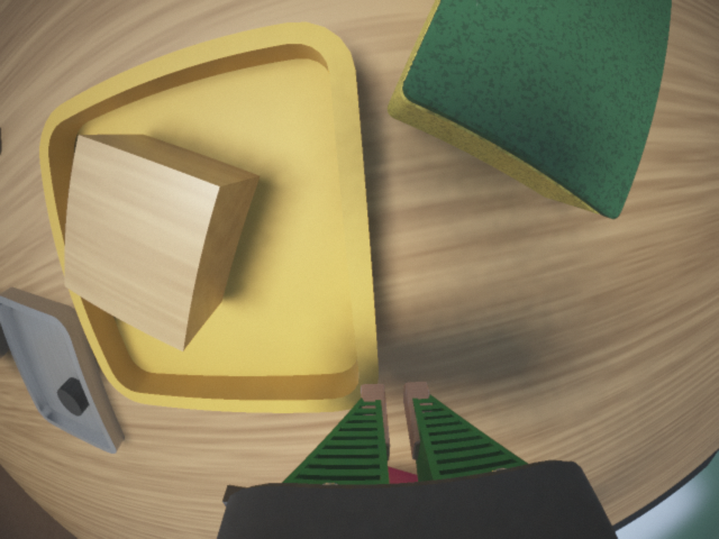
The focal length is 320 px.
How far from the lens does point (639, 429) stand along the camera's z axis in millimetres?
167

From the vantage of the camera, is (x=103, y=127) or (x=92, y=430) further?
(x=92, y=430)

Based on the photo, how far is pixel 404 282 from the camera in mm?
117

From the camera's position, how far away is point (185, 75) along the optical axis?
7.9 cm

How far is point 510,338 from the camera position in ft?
0.417

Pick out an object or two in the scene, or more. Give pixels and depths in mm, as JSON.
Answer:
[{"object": "block", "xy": [153, 231], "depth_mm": 70}, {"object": "cap", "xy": [73, 396], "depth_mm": 123}, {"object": "sponge", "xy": [542, 90], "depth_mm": 57}, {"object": "tray", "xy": [284, 235], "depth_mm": 107}]

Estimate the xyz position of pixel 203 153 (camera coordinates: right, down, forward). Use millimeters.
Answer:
(-53, -40, 96)

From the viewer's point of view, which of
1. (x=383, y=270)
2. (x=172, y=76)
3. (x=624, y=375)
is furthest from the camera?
(x=624, y=375)

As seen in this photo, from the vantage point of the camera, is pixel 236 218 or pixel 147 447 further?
pixel 147 447

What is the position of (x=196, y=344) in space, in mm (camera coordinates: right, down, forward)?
(-69, 32, 122)

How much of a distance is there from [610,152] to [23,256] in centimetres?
25.9

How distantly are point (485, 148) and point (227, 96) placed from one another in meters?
0.082

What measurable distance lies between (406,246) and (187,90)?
0.315 feet

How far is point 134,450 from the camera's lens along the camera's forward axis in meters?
0.158

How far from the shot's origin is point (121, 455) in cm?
16.2

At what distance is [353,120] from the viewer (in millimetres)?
80

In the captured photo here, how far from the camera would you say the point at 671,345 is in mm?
137

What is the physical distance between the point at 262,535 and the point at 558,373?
0.503 feet
